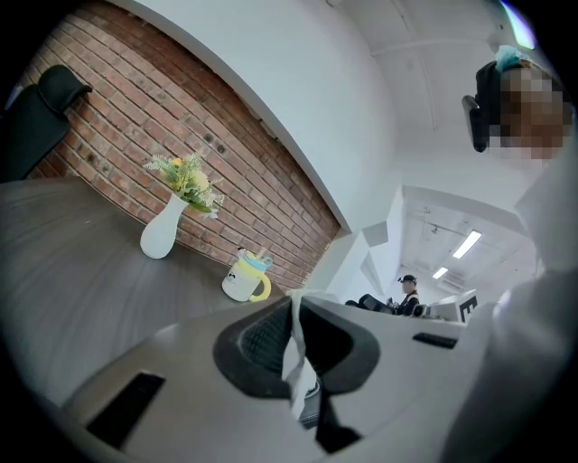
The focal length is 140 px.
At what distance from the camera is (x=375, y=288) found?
3384 millimetres

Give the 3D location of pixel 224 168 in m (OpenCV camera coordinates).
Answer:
(-0.291, -0.281, 0.541)

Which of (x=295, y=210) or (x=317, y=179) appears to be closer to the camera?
(x=317, y=179)

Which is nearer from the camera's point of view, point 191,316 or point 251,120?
point 191,316

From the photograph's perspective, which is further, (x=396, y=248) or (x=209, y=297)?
(x=396, y=248)

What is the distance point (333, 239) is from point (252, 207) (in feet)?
2.69

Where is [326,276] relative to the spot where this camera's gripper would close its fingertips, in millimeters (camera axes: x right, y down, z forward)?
(295, 318, 969)

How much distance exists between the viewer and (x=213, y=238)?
0.60 m

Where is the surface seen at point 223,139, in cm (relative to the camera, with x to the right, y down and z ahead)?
(-29.0, -40.1, 49.4)

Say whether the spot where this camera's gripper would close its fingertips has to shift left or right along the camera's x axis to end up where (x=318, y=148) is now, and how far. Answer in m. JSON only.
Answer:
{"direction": "right", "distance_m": 0.141}

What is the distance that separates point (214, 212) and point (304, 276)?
908mm

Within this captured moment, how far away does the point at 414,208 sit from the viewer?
2298 millimetres

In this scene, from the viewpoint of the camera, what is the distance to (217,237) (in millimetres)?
615

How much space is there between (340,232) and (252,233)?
2.684 ft

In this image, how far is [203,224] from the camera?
0.56 m

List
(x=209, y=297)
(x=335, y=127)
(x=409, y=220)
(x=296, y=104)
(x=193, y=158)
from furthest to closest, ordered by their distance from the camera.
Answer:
(x=409, y=220)
(x=335, y=127)
(x=296, y=104)
(x=209, y=297)
(x=193, y=158)

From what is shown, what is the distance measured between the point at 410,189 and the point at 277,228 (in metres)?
1.39

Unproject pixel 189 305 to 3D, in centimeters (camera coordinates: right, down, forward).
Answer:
(-25.8, 18.9, 27.8)

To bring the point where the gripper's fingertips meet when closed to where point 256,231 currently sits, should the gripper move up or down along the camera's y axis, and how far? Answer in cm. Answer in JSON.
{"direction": "up", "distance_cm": 5.6}

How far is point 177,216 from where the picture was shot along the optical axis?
1.135ft

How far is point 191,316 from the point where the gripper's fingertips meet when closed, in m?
0.32

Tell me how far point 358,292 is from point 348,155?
2599 millimetres

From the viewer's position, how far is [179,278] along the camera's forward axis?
33.6 cm

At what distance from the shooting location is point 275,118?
480mm

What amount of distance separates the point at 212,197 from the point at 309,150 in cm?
50.1

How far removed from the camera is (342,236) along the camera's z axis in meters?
1.17

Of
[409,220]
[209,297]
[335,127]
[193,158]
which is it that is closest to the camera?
[193,158]
